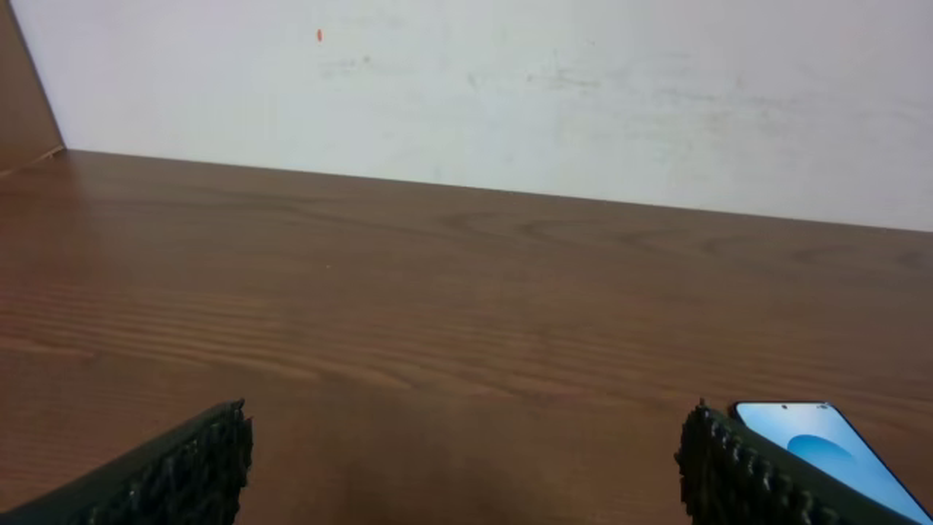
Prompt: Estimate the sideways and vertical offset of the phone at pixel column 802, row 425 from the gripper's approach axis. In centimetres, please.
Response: Right: 21.8 centimetres, down: 15.8 centimetres

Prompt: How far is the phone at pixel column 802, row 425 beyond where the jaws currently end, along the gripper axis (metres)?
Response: 0.159 metres

